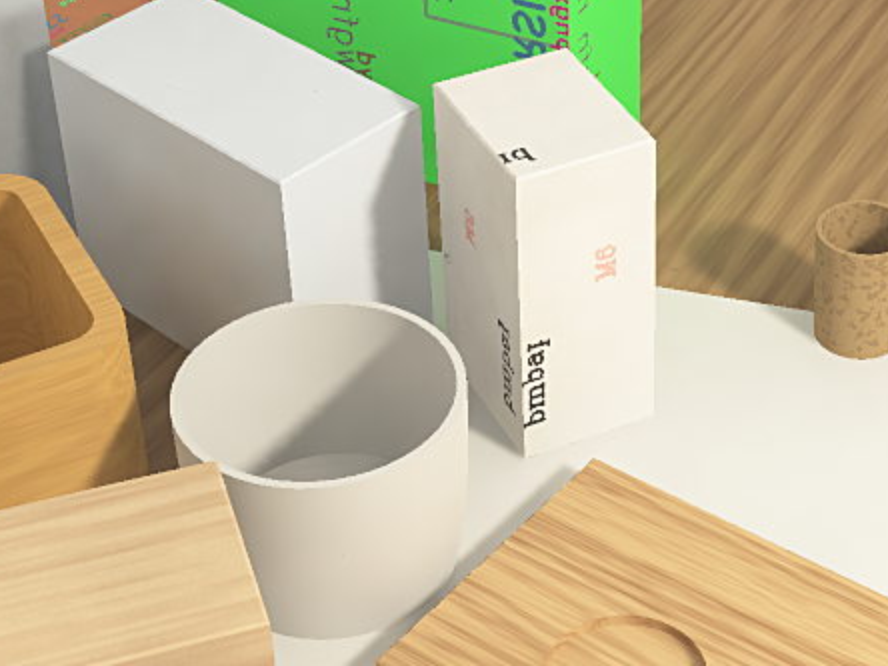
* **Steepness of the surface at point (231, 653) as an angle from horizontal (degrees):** 90
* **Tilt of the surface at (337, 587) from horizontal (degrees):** 85
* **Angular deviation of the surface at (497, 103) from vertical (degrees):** 90
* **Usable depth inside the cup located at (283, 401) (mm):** 55
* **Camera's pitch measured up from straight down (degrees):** 52
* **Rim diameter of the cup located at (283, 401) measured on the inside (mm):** 78
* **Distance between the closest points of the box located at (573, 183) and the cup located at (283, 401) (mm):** 26
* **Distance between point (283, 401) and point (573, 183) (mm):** 113
